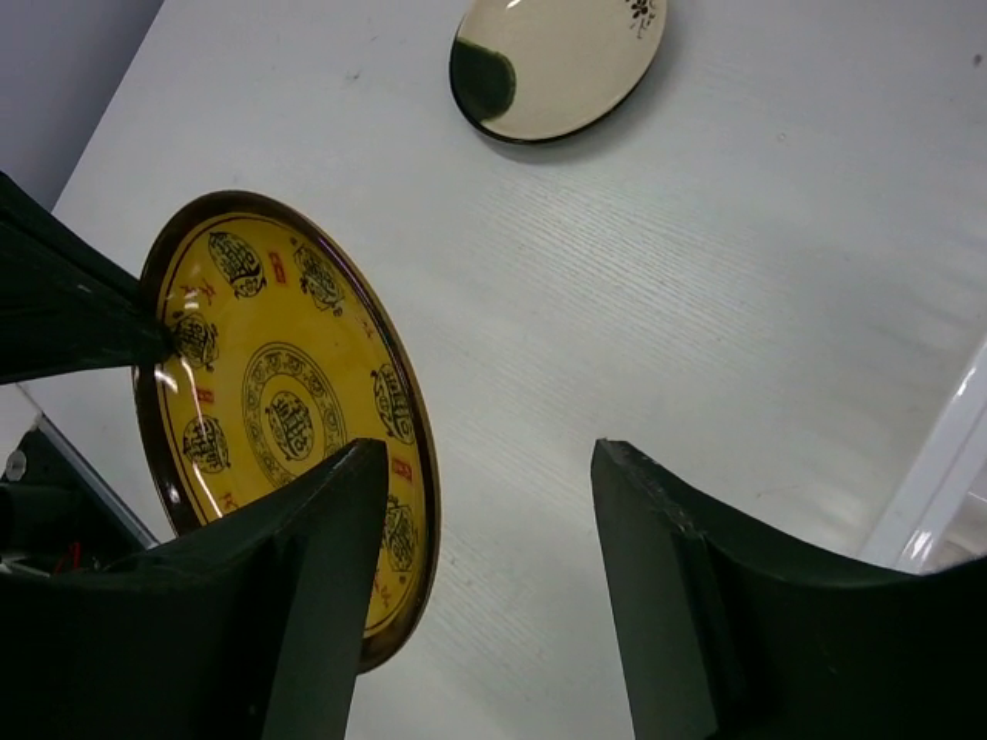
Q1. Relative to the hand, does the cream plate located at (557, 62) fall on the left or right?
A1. right

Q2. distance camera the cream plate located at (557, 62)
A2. roughly 423 millimetres

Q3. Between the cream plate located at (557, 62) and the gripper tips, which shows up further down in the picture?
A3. the gripper tips

